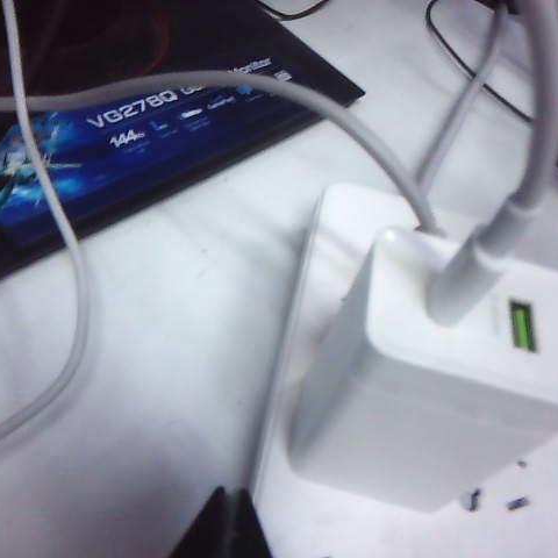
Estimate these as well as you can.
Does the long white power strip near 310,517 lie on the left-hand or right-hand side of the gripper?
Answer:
Right, I think.
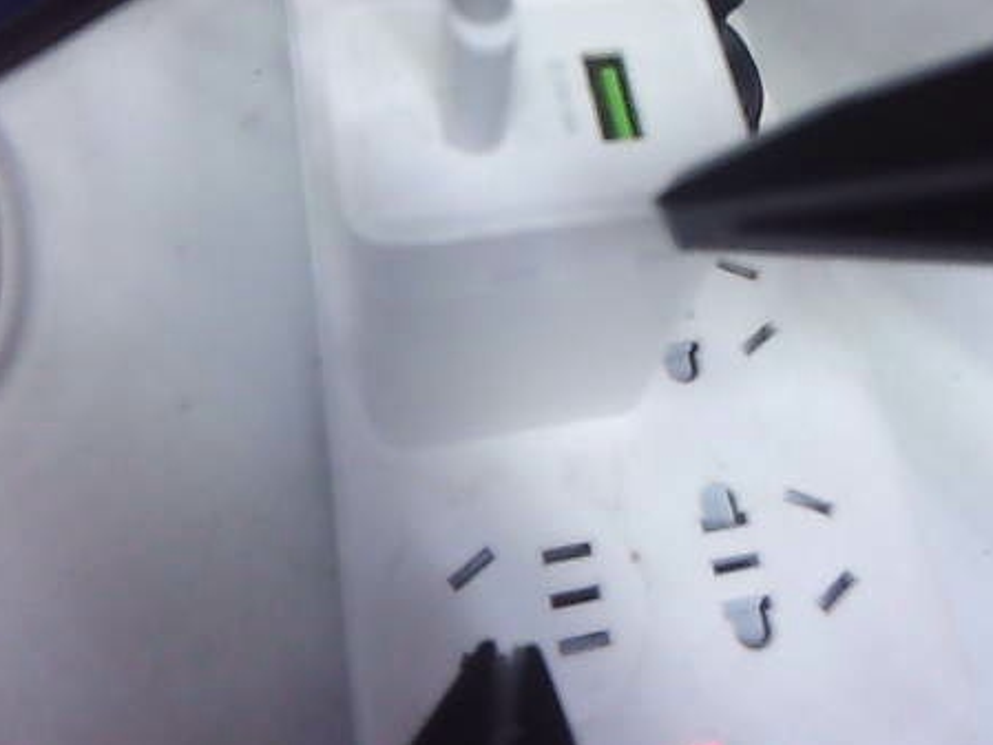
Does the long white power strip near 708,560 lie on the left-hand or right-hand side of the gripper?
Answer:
Right, I think.
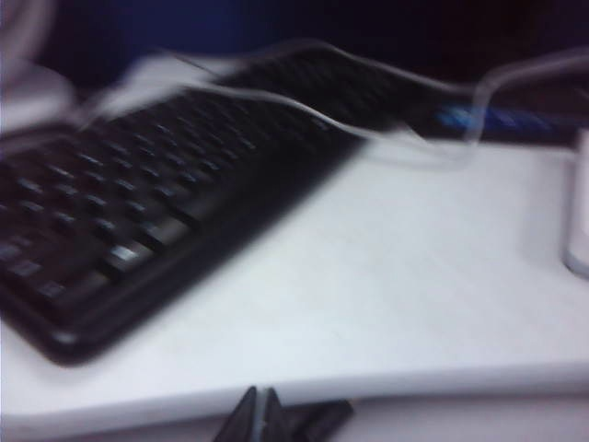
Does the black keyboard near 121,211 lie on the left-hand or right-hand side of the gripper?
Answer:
Left, I think.
